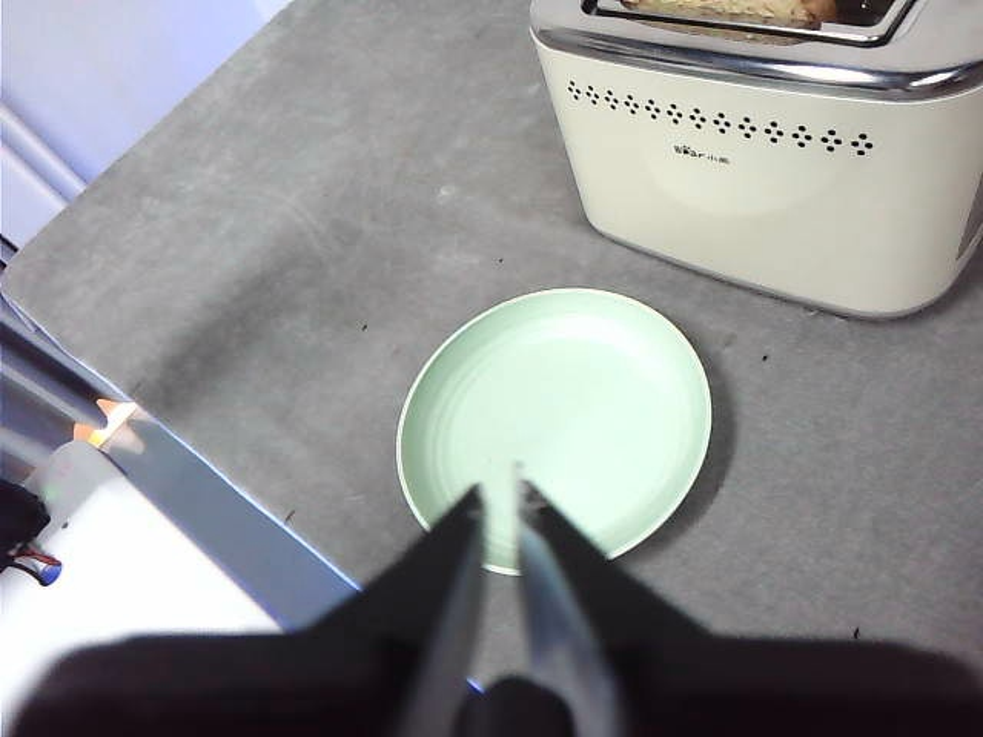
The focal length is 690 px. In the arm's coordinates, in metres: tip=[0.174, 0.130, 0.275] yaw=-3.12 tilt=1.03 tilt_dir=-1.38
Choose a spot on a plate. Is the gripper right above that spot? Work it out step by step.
Plate: pixel (556, 423)
Going straight down, the gripper lands at: (640, 736)
Gap right in the picture ≈ -0.031 m
Gap up in the picture ≈ 0.177 m
Picture right, in the arm's axes = (cos(yaw), sin(yaw)) = (cos(-3.12), sin(-3.12)) = (-1.000, -0.022)
Picture up, in the arm's axes = (-sin(yaw), cos(yaw)) = (0.022, -1.000)
Move = gap right * picture right + gap up * picture up = -0.031 * (-1.000, -0.022) + 0.177 * (0.022, -1.000) = (0.035, -0.176) m
Goal = tip + move = (0.174, 0.130) + (0.035, -0.176) = (0.209, -0.046) m
Length of the move = sqrt(0.035^2 + (-0.176)^2) = 0.179 m
Lined up (within 0.02 m)? 0.179 >= 0.02, so no
